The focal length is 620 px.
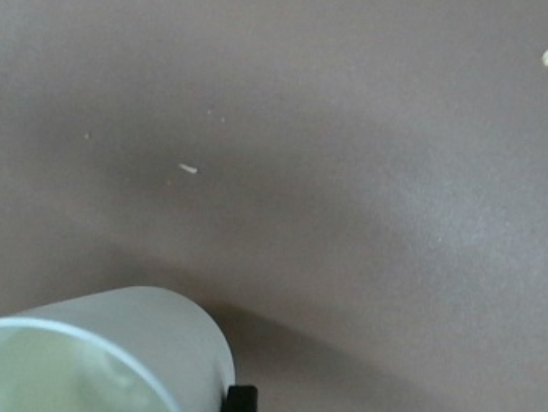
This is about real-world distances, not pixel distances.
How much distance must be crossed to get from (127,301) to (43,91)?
0.095 metres

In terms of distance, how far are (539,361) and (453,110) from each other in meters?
0.090

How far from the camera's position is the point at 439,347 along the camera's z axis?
0.212 m

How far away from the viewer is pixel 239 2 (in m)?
0.214

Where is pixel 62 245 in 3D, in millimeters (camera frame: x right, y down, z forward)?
(-77, 14, 221)

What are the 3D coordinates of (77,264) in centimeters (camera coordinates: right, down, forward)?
(-7.1, 2.1, 22.1)

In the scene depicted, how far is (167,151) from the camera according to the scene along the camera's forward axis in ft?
0.713

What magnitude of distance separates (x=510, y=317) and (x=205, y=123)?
124mm

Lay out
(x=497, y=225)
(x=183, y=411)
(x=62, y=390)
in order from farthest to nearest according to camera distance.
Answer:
(x=497, y=225) → (x=62, y=390) → (x=183, y=411)

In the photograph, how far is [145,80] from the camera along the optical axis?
0.712 feet

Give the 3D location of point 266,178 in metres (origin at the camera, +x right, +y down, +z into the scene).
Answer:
(-0.003, -0.009, 0.215)

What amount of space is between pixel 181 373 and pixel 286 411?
0.100m

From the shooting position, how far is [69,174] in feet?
0.722

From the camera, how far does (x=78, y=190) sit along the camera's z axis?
22.0 cm

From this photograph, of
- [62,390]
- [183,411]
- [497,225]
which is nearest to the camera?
[183,411]

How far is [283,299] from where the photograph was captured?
0.707 ft

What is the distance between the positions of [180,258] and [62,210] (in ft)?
0.152

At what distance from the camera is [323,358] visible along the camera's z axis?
0.215 m

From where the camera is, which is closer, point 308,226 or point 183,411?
point 183,411

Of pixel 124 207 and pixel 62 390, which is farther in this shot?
pixel 124 207

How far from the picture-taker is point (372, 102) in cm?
21.1

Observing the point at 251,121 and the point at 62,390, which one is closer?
the point at 62,390
